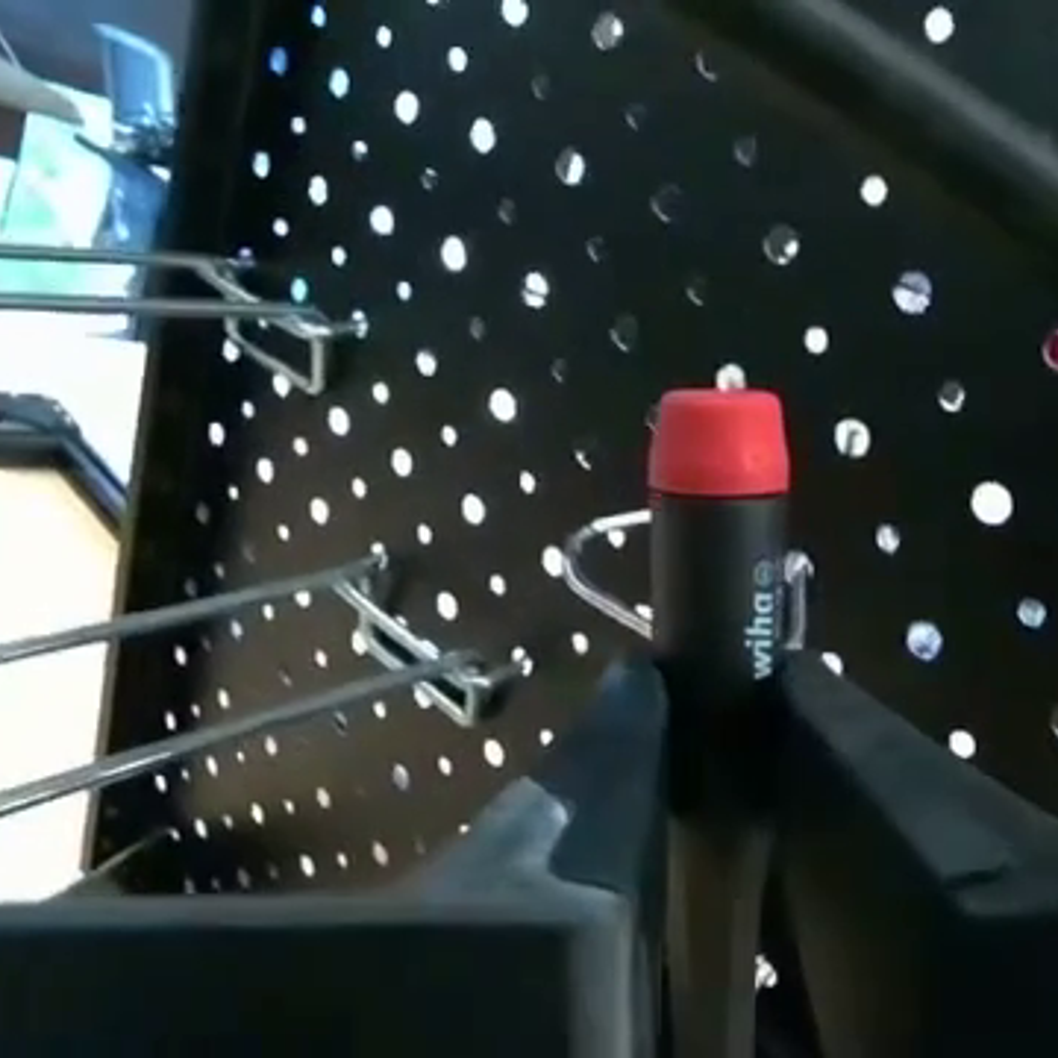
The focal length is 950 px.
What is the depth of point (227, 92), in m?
0.24
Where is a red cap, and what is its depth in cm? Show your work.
Location: (715, 442)
Edges: (650, 443), (786, 443)
Span in the image = 786 − 650 = 136 px
True span ≈ 1.4 cm
Distance = focal length × true span / span in the image = 950 × 1.4 / 136 = 9.8 cm
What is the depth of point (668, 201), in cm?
17.8
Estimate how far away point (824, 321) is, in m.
0.16
